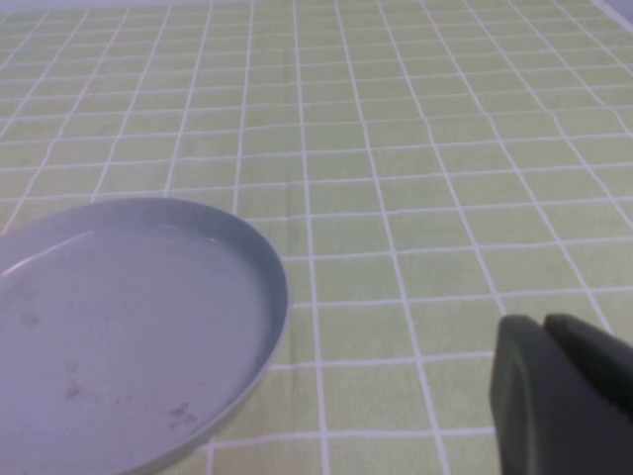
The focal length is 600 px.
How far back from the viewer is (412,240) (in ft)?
1.213

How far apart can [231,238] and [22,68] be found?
0.367 meters

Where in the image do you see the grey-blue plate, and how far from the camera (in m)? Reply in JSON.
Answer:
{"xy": [130, 317], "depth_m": 0.321}

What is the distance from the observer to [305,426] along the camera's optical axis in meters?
0.269

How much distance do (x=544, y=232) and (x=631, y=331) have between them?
0.282 ft

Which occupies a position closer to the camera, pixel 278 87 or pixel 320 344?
pixel 320 344

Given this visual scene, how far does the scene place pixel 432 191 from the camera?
1.350ft

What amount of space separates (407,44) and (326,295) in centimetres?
38.4

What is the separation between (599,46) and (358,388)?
1.629 feet

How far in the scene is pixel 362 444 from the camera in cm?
26.1

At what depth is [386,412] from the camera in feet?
0.897

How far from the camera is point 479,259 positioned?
1.164 feet

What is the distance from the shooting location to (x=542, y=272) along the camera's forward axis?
0.345m

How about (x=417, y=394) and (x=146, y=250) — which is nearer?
(x=417, y=394)

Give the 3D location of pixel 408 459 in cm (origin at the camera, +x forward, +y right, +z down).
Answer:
(25.5, 4.0, 8.8)

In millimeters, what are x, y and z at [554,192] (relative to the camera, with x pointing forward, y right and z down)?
(407, 162, -39)

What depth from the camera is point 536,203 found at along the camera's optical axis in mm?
398

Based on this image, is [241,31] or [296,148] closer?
[296,148]
